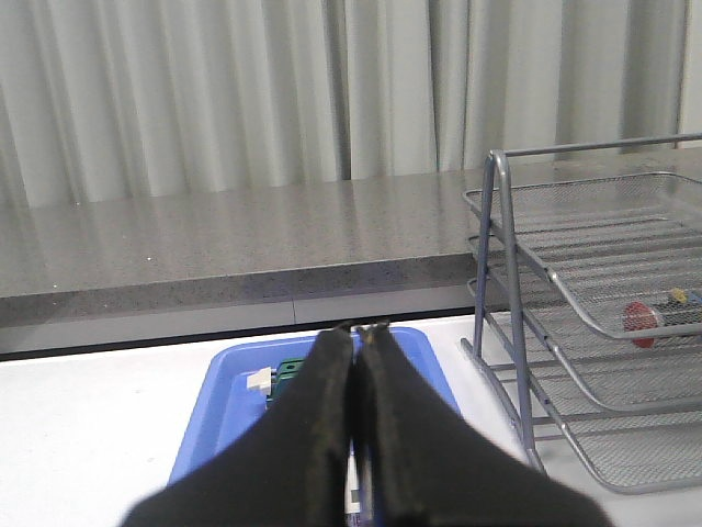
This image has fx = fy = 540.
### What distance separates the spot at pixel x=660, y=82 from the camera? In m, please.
Looks like 1.234 m.

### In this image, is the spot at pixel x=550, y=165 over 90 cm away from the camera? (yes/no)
Yes.

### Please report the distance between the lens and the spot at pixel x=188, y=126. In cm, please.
It's roughly 123.3 cm from the lens.

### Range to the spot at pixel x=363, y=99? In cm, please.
Looks like 122.1 cm.

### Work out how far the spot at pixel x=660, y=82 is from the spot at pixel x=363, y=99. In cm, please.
It comes to 67.7 cm.

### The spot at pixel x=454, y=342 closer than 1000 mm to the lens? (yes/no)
Yes.

